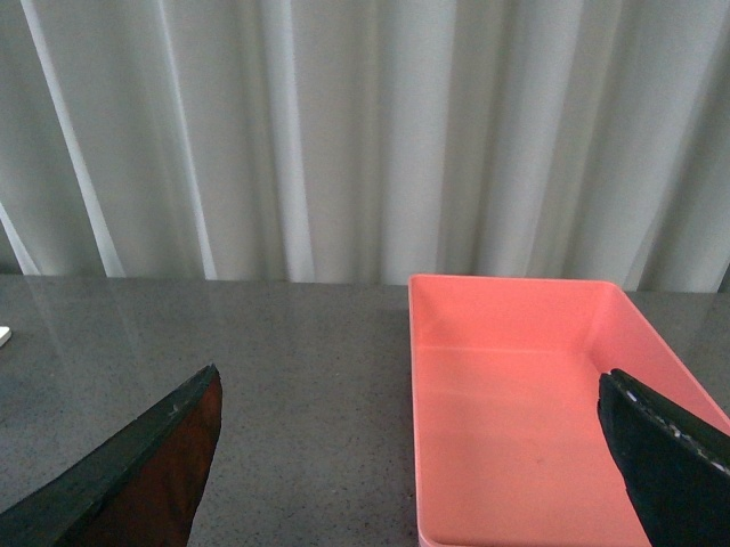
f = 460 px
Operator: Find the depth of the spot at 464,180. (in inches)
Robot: 26.3 inches
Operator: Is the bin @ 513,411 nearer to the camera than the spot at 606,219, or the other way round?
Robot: The bin @ 513,411
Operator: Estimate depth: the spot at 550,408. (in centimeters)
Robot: 49.7 centimeters
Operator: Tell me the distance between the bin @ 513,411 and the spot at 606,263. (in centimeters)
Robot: 32.9 centimeters
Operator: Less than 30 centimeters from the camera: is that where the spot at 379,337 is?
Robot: No
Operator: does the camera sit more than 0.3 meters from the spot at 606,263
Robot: Yes
